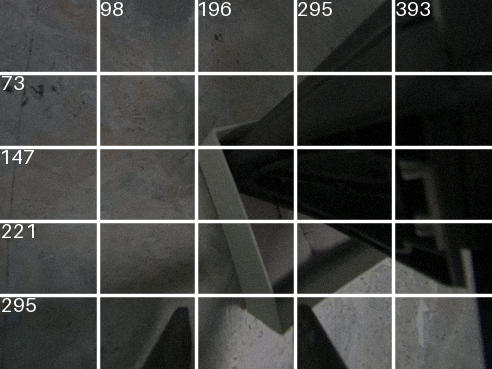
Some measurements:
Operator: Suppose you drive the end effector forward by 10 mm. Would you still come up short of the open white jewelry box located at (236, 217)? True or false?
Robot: true
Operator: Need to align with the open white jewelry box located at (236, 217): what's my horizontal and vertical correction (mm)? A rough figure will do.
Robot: left: 1 mm, up: 17 mm
